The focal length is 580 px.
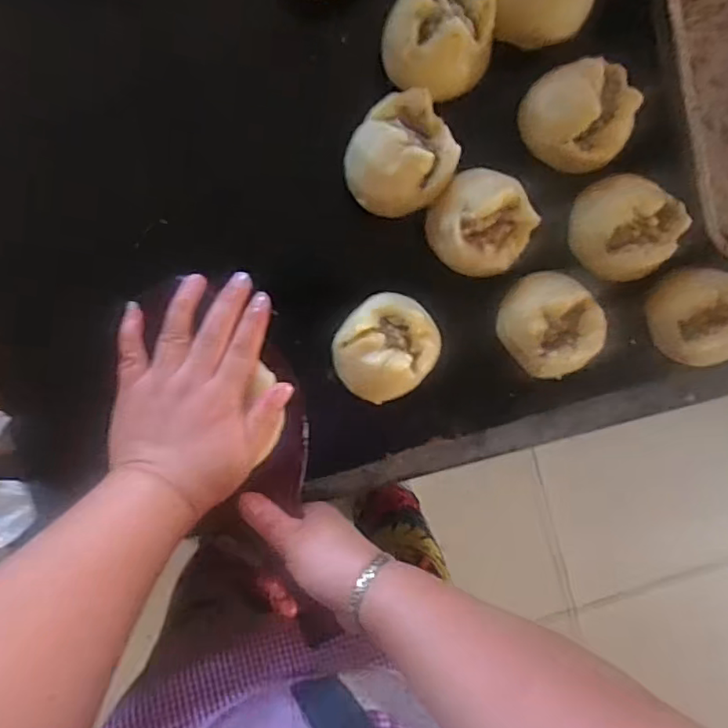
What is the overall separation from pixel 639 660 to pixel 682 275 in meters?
2.026

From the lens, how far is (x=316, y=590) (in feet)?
1.395

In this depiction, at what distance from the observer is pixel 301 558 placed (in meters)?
0.433

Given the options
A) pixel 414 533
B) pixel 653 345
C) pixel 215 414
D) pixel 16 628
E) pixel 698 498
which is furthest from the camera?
pixel 698 498

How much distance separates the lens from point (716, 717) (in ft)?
6.108

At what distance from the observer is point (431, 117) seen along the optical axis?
413 millimetres

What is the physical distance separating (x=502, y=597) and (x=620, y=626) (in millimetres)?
1000

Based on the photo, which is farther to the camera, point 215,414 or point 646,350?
point 646,350

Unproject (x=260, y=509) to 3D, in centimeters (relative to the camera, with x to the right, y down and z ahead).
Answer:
(-7.7, 10.7, 43.2)

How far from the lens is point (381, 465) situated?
49.3 centimetres

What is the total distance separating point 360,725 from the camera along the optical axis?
0.357 m

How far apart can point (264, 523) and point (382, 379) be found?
137mm

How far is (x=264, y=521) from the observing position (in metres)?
0.429

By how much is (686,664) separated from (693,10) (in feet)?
6.650

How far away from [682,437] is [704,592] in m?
0.476

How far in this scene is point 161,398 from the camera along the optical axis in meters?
0.396

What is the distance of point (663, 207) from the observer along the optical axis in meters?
0.427

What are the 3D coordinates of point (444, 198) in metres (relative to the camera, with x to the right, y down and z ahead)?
(0.058, -0.120, 0.421)

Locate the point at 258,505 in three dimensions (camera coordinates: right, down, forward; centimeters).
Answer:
(-7.9, 10.4, 43.3)

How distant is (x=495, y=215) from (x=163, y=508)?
29.8 cm

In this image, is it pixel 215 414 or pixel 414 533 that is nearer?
pixel 215 414

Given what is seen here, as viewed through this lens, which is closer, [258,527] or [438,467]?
[258,527]

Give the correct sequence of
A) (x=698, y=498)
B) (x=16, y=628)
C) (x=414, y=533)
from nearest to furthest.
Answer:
1. (x=16, y=628)
2. (x=414, y=533)
3. (x=698, y=498)
